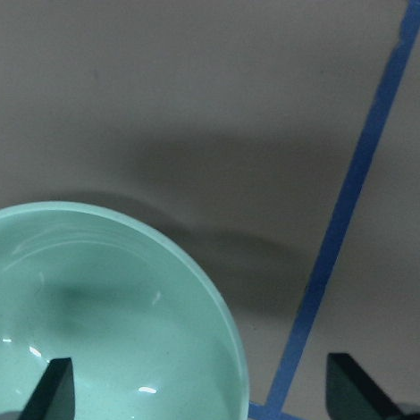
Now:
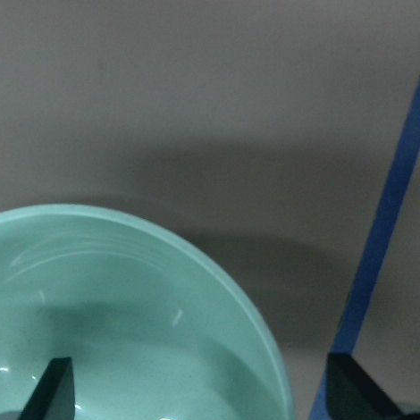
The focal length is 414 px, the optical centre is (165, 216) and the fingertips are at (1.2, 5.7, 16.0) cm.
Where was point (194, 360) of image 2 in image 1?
[171, 339]
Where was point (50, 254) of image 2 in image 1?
[48, 242]
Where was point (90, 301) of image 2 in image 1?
[82, 283]
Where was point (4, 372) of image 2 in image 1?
[5, 343]
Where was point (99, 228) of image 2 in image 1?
[93, 222]
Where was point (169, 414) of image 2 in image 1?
[148, 383]
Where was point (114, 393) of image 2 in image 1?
[100, 365]
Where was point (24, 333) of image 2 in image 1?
[24, 310]
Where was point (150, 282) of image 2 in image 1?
[135, 270]
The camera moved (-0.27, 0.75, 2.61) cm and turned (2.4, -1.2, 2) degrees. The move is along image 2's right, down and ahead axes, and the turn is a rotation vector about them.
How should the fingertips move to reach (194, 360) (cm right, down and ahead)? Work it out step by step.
Same point in image 1: (171, 339)
Lens distortion: small, but there's too little parallax to triangulate reliably
Estimated depth ~ 18.6 cm
Right of the camera = (x - centre x) * depth / focal length = (194 - 165) * 18.6 / 414 = 1.3 cm
Down from the camera = (y - centre y) * depth / focal length = (360 - 216) * 18.6 / 414 = 6.5 cm
Offset = (right, down, depth) - fingertips = (1.3, 6.5, 18.6) - (1.2, 5.7, 16.0) = (0.1, 0.8, 2.6) cm
Between the fingers? no
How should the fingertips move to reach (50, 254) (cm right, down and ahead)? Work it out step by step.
Same point in image 1: (48, 242)
Lens distortion: small
Corrected for the turn = (48, 242) rotated by (-2.4, 1.2, -2) degrees = (58, 263)
Shift in y = 263 - 254 = 9 px, too small to triangulate
Estimated depth ~ 17.8 cm
Right of the camera = (x - centre x) * depth / focal length = (50 - 165) * 17.8 / 414 = -4.9 cm
Down from the camera = (y - centre y) * depth / focal length = (254 - 216) * 17.8 / 414 = 1.6 cm
Offset = (right, down, depth) - fingertips = (-4.9, 1.6, 17.8) - (1.2, 5.7, 16.0) = (-6.1, -4.1, 1.8) cm
Between the fingers? no
